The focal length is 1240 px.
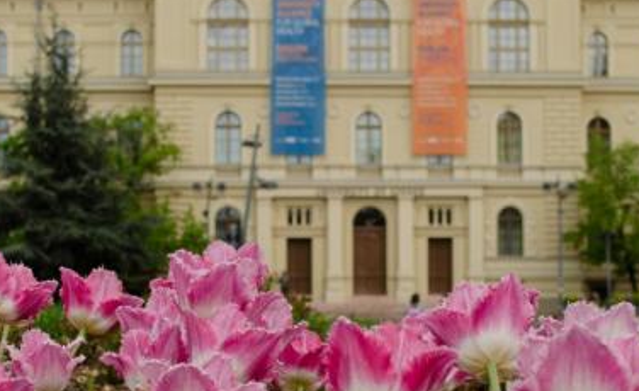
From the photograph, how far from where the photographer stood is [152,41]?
47.9 m

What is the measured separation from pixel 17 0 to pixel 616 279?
24978 millimetres

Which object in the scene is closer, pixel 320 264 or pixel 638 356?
pixel 638 356

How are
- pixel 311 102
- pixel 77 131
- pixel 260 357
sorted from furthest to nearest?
pixel 311 102 > pixel 77 131 > pixel 260 357

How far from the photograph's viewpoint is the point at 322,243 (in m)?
45.9

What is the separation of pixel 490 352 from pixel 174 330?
562 millimetres

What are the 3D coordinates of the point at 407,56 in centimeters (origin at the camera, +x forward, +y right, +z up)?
(4577, 323, 511)

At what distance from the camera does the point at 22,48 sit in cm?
4809

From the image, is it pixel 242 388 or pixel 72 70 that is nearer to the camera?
pixel 242 388

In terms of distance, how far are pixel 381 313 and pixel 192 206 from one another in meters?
10.3

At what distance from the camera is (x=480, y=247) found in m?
45.6

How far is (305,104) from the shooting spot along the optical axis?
45339 mm

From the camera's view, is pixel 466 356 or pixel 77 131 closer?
pixel 466 356

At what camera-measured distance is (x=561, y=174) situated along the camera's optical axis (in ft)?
151

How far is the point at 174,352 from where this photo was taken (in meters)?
2.22

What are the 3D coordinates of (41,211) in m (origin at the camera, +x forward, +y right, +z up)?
(27.21, -6.02, -0.35)

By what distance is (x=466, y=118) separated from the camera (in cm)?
4568

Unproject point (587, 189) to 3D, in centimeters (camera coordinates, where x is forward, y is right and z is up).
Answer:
(4322, 935, 21)

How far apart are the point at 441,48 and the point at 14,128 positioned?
52.9 ft

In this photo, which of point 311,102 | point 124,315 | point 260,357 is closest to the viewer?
point 260,357

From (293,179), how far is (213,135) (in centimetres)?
341

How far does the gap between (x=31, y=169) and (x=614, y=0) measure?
28.1m

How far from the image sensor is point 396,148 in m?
45.9
